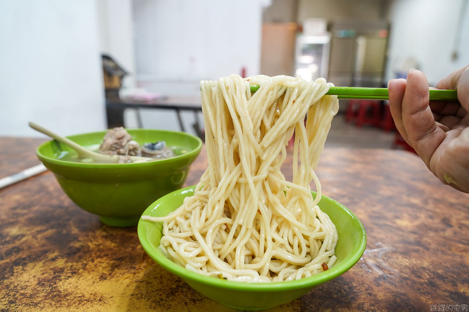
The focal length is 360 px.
Is the green soup bowl at (x=119, y=179) at a shallower depth than the green ceramic bowl rim at (x=252, y=286)? Yes or no? -> No
How far from the camera would you say the noodle clump is? [cm] Number only. -> 34.4
depth from camera for the surface at (x=235, y=226)
[cm] Number only. -> 33.7
What's the depth to the surface at (x=62, y=257)? [cm] Number only. -> 36.3
